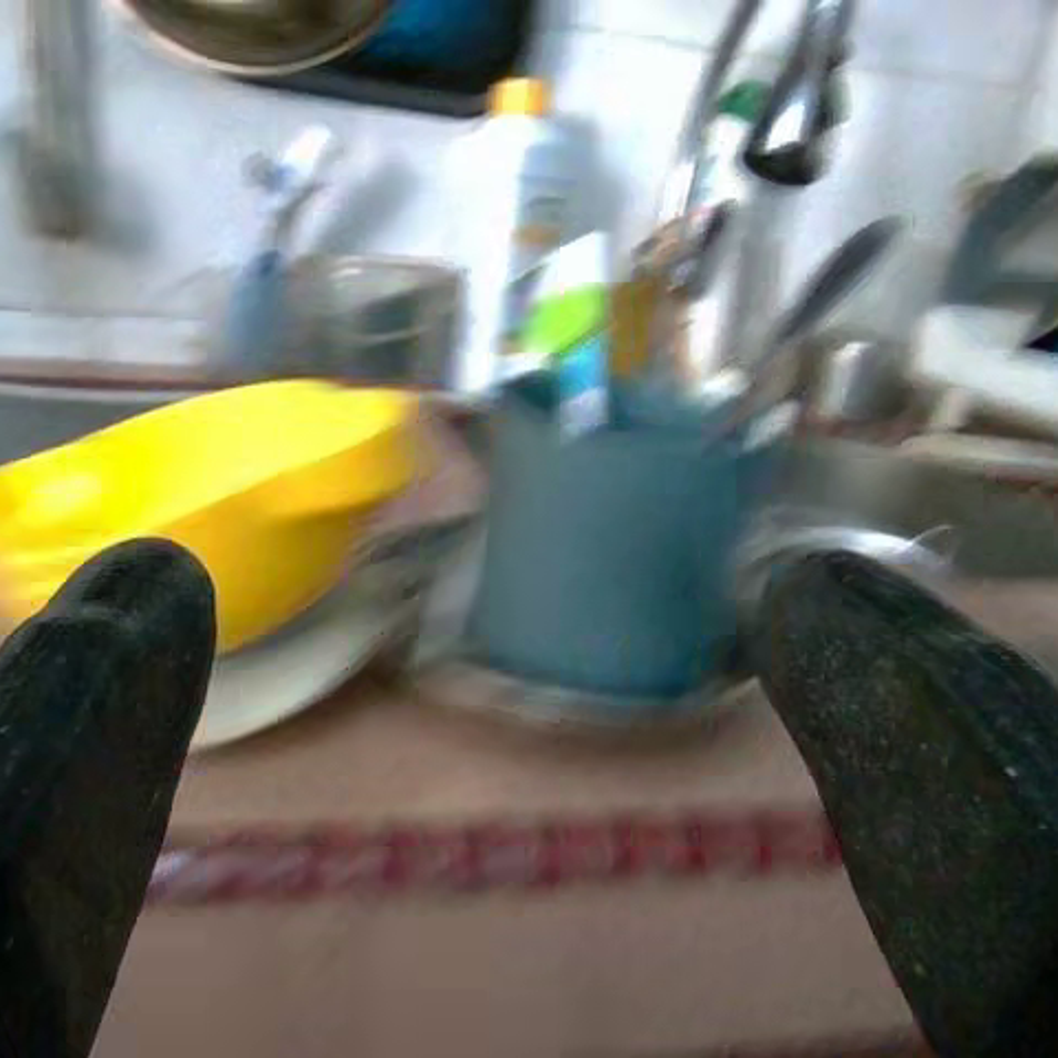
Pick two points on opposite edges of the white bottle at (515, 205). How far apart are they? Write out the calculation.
Actual size ~ 17.8 cm
Opposite edges: (515, 80), (515, 336)
Apparent size = 336 - 80 = 256 px
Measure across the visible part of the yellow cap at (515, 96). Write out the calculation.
Actual size ~ 3.9 cm
Opposite edges: (490, 96), (545, 96)
Apparent size = 545 - 490 = 55 px
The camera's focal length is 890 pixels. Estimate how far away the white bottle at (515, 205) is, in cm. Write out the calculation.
Depth = focal length * actual size / apparent size = 890 * 17.8 / 256 = 61.9 cm
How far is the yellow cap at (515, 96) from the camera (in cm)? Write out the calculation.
Depth = focal length * actual size / apparent size = 890 * 3.9 / 55 = 63.1 cm
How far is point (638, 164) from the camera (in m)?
0.722
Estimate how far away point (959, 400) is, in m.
0.708
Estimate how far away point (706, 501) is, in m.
0.228
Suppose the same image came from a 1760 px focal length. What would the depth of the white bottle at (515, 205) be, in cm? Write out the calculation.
Depth = focal length * actual size / apparent size = 1760 * 17.8 / 256 = 122.4 cm
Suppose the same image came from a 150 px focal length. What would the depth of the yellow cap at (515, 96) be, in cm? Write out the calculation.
Depth = focal length * actual size / apparent size = 150 * 3.9 / 55 = 10.6 cm
